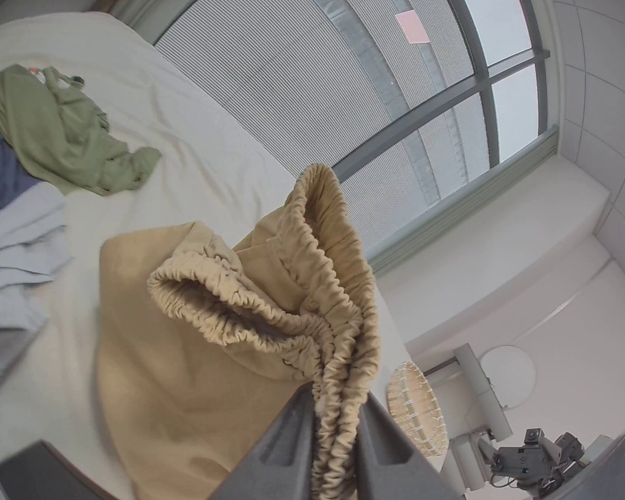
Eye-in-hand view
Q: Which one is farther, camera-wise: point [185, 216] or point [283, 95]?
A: point [283, 95]
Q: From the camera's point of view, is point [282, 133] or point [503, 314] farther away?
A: point [503, 314]
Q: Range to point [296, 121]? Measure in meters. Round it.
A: roughly 1.3 m
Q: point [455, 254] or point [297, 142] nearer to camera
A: point [297, 142]
